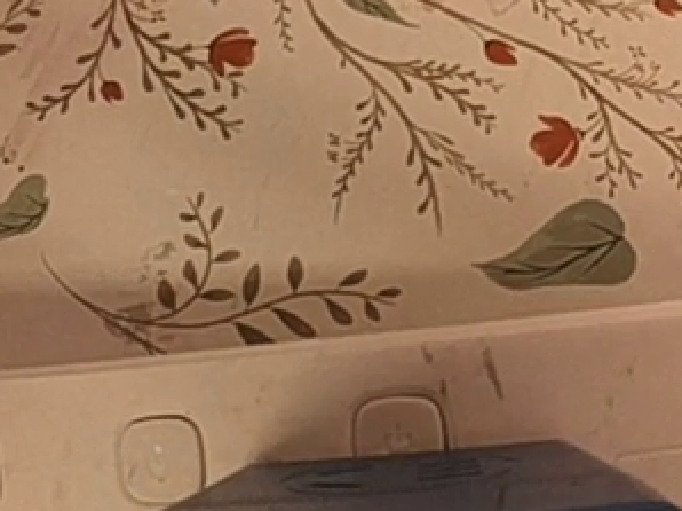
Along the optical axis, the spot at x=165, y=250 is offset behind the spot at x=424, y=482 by 80 mm.
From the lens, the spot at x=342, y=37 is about 176 mm away.
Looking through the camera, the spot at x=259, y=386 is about 129 mm away.
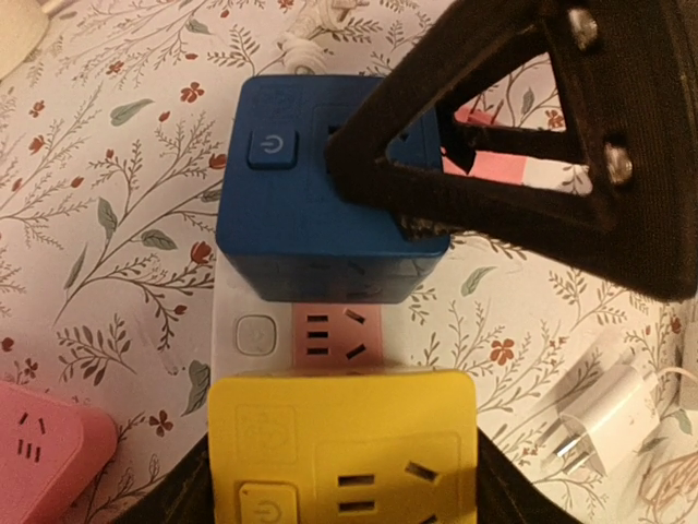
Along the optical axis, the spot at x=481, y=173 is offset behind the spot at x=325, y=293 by 63 mm.
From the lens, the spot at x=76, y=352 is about 159 mm away.
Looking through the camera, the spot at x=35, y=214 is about 180 mm away.
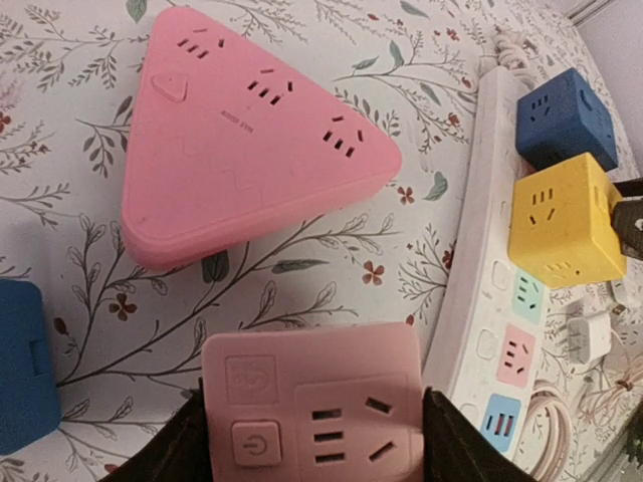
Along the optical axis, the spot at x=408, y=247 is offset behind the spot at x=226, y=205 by 78 mm.
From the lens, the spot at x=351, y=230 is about 184 mm away.
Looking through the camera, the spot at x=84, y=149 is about 141 mm away.
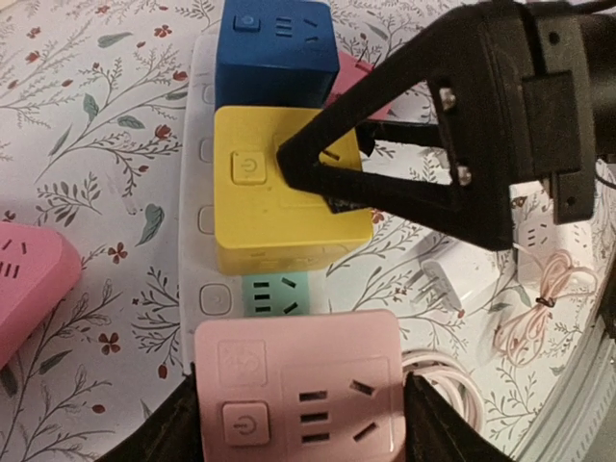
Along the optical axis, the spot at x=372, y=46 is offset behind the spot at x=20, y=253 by 151 mm.
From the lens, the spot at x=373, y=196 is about 103 mm away.
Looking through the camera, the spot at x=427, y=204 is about 91 mm away.
